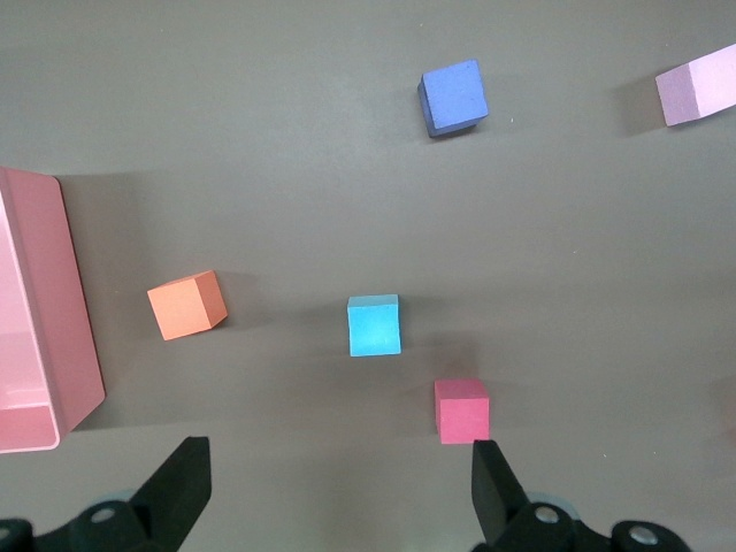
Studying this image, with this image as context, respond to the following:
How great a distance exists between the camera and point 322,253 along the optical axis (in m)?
0.56

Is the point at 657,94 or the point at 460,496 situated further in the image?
the point at 460,496

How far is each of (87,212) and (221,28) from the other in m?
0.28

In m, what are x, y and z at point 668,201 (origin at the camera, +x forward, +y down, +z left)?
(0.540, -0.097, -0.363)

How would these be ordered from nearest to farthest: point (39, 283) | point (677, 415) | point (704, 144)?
point (39, 283) < point (704, 144) < point (677, 415)

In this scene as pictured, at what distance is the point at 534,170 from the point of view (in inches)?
21.15

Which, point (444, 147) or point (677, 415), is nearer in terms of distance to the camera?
point (444, 147)

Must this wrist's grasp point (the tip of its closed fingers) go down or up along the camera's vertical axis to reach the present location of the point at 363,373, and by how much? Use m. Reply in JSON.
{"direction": "down", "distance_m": 0.059}

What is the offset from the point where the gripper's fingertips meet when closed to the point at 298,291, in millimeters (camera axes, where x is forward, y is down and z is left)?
(405, -49, 83)

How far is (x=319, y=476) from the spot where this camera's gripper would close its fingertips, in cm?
50.2

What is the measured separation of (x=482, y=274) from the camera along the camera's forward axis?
0.56m

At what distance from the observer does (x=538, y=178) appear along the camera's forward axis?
21.22 inches

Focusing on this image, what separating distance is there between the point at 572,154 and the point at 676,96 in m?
0.12

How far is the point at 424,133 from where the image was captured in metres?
0.53

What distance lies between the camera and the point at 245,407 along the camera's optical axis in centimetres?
60.0

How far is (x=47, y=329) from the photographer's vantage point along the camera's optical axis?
49.9 cm

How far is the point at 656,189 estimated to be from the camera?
1.765 ft

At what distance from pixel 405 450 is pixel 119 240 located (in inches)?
18.28

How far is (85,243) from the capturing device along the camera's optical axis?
1.849 ft

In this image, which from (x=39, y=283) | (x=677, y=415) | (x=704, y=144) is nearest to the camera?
(x=39, y=283)

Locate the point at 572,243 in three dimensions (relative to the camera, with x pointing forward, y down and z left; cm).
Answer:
(55.2, -4.7, -24.9)

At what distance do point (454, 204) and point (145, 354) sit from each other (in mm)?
448

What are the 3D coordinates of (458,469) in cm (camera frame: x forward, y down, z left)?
(61.0, 26.0, -11.9)

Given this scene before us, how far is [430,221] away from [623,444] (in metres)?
0.40

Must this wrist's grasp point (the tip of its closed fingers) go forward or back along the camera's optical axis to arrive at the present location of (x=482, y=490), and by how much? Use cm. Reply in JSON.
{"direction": "back", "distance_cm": 2.8}

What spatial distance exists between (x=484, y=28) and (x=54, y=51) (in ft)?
1.66

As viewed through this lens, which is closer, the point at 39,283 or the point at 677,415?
the point at 39,283
